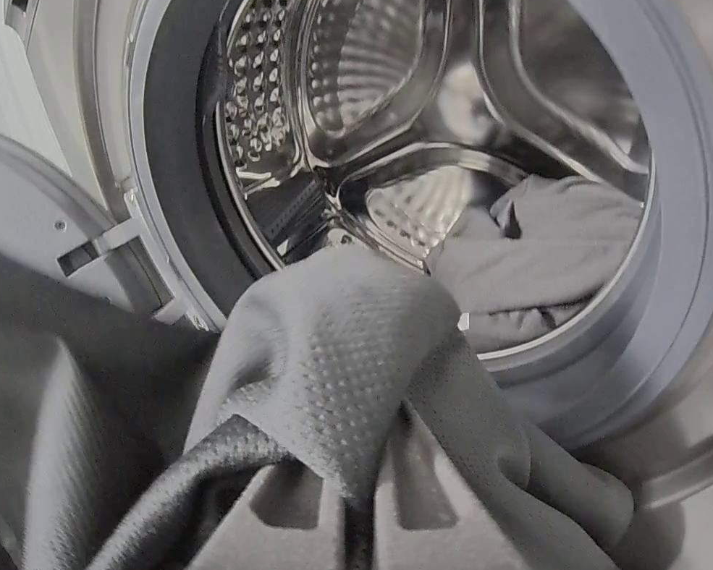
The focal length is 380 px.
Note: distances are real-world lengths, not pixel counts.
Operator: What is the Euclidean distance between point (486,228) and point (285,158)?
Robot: roughly 33.1 cm
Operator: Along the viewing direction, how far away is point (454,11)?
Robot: roughly 30.5 cm
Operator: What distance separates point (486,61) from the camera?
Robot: roughly 31.4 cm
